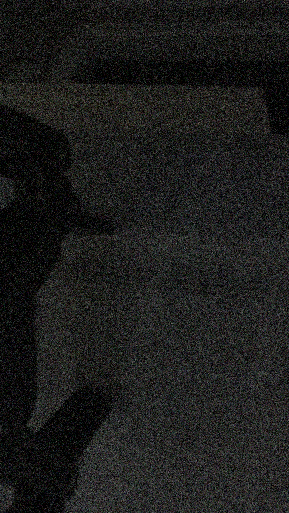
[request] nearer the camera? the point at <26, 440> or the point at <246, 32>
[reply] The point at <26, 440> is nearer.
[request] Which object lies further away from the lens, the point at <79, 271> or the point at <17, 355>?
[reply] The point at <79, 271> is more distant.
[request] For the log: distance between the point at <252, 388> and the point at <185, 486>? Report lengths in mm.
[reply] They're about 59 millimetres apart.
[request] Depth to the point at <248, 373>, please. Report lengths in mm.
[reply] 150 millimetres from the camera.
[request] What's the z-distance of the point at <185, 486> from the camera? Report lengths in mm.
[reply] 146 millimetres from the camera.
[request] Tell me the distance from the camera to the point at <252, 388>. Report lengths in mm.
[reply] Estimated at 149 millimetres.
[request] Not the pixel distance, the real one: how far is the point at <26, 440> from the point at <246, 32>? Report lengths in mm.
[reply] Straight line: 1411 millimetres.
